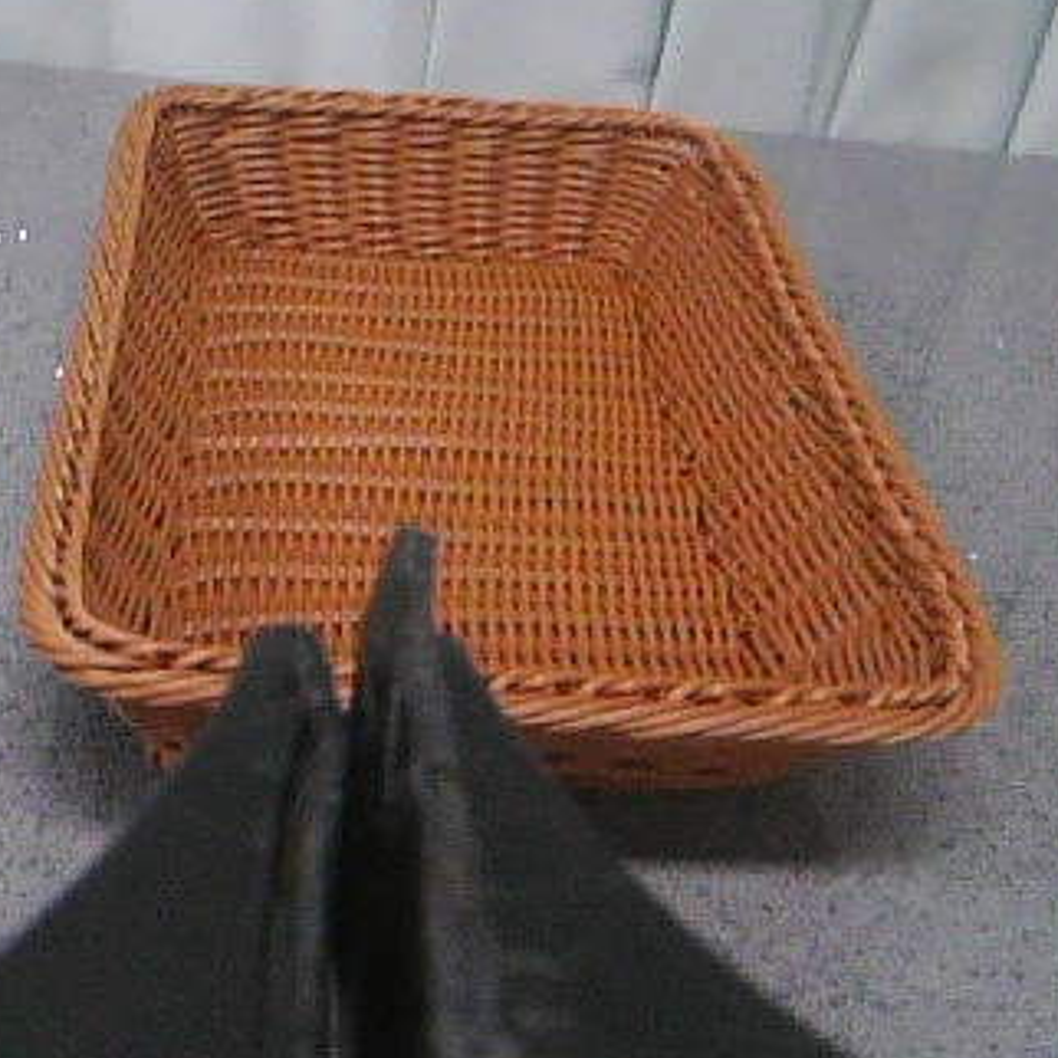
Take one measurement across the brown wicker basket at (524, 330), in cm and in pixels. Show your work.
Physical size ≈ 24.2 cm
Opposite edges: (56, 412), (906, 464)
Size in pixels = √((906 − 56)² + (464 − 412)²) = 852 px
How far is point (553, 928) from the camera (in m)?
0.077
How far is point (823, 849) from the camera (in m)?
0.428
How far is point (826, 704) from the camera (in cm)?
37.9
